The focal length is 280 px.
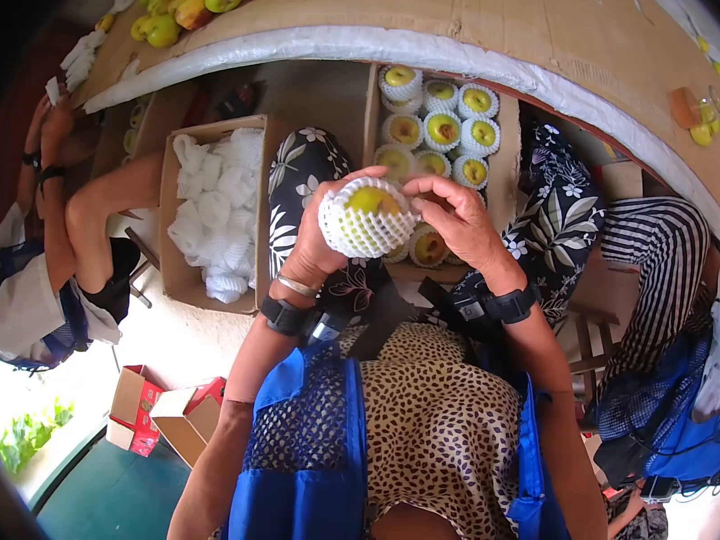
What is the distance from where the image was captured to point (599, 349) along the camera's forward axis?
1.883ft

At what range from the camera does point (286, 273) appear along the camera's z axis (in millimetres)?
286

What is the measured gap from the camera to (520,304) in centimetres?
25.2

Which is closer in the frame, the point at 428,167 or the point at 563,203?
the point at 563,203

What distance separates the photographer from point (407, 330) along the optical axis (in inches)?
12.72

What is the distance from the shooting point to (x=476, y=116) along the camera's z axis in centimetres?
44.8

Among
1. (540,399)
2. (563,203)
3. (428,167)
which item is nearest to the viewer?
(540,399)

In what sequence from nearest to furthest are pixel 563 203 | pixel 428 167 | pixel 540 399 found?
pixel 540 399
pixel 563 203
pixel 428 167

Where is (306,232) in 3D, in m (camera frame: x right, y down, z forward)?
(-0.054, -0.038, 0.274)

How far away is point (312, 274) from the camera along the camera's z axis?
29.4 centimetres

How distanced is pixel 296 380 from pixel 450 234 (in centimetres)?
19.5

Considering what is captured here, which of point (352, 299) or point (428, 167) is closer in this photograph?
point (352, 299)

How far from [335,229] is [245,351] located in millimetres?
173

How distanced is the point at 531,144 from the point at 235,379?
1.952ft

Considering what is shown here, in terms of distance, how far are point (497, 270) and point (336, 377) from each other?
0.18m

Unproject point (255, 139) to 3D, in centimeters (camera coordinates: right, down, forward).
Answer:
(-21.8, -26.5, 49.2)

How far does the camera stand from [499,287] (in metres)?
0.26

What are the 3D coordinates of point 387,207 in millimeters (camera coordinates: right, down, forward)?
(25, -59, 255)

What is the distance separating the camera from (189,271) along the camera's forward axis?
1.945 ft

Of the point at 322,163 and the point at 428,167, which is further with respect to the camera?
the point at 428,167

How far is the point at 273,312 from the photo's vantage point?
28.6 cm

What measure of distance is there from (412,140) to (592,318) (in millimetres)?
718

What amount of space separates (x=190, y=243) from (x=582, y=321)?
40.97 inches
